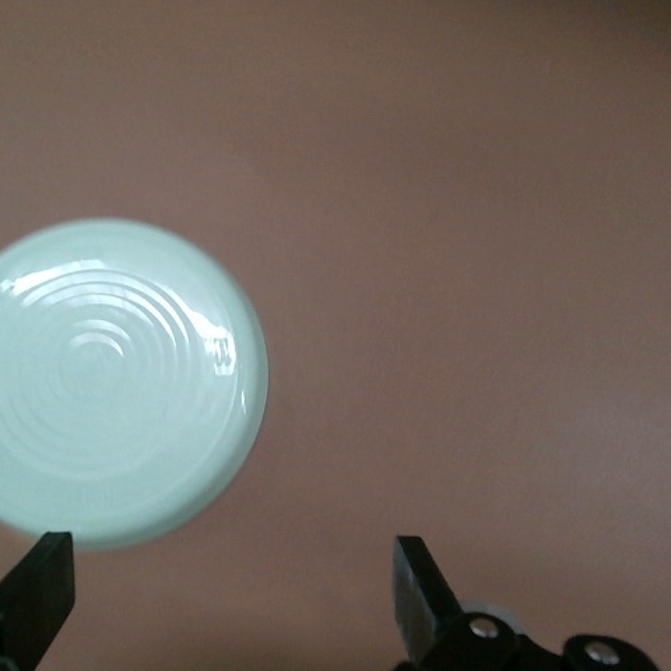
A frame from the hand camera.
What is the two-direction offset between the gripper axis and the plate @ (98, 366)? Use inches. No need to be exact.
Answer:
3 inches to the left and 2 inches up.
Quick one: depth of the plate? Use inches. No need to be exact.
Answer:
About 11 inches.
